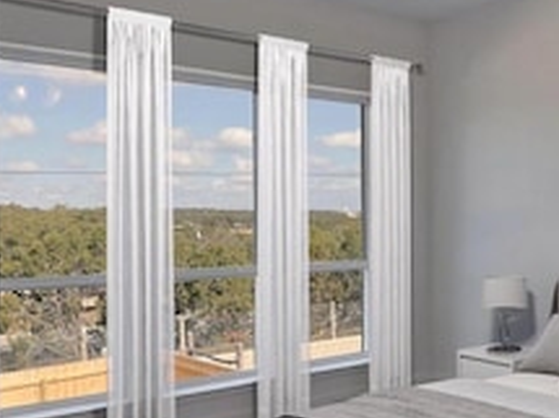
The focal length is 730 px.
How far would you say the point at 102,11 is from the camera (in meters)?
3.98

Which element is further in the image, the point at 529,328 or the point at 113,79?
the point at 529,328

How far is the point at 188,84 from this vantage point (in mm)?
4442

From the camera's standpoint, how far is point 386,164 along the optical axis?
203 inches

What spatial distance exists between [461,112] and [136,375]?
2.94 meters

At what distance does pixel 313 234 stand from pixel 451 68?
162cm

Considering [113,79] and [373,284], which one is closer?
[113,79]

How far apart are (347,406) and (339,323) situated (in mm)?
1997

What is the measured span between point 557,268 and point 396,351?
4.03 ft

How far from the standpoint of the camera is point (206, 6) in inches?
175

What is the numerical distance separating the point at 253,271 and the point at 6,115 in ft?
5.73

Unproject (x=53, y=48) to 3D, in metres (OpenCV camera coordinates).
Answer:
(-1.21, -0.86, 3.89)

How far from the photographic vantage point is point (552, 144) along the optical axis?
15.4 ft

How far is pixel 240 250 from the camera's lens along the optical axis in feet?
15.3

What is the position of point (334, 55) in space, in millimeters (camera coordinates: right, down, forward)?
(367, -1032, 4935)

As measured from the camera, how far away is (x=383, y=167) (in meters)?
5.15

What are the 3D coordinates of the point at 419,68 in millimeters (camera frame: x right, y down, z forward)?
(1038, -1037, 5426)

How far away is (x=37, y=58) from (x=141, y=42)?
566mm

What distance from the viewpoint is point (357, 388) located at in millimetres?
5165

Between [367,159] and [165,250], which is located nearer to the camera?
[165,250]

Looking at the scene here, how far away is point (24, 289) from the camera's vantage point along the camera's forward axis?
387 cm
